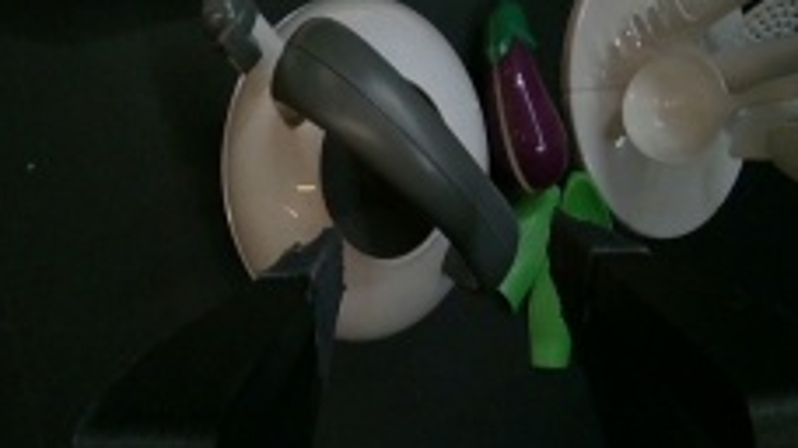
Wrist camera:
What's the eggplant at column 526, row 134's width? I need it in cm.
roughly 3.1 cm
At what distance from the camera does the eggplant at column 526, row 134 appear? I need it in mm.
Looks like 293 mm.
